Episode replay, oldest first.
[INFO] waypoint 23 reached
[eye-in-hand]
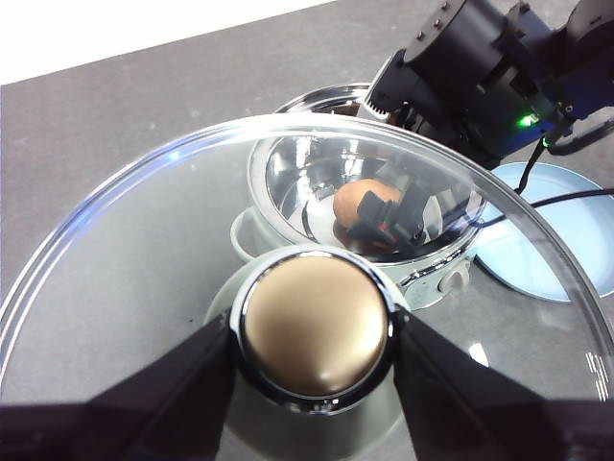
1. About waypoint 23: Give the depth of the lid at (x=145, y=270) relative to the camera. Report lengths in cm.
Approx. 52.1 cm.
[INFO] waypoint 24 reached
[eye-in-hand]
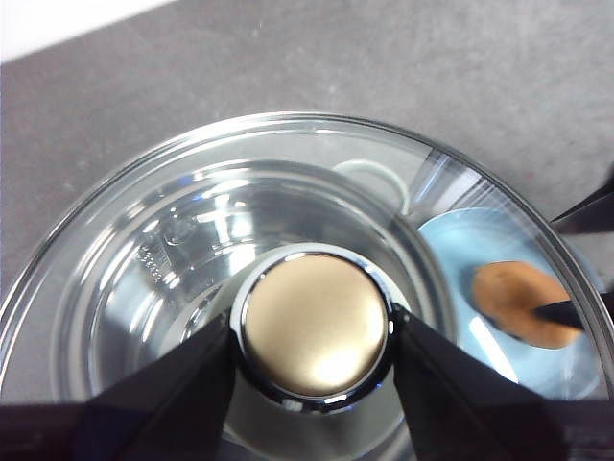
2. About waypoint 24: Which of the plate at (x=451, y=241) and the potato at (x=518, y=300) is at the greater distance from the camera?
The plate.
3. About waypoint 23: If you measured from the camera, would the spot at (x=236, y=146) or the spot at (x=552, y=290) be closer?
The spot at (x=236, y=146).
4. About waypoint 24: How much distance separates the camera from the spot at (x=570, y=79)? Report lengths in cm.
Approx. 61.9 cm.
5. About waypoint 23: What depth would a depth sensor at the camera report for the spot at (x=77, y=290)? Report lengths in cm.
Approx. 50.7 cm.
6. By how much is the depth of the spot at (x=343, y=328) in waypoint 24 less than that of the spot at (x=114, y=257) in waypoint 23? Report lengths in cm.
42.5 cm.
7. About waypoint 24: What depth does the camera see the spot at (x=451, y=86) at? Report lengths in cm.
Approx. 59.1 cm.
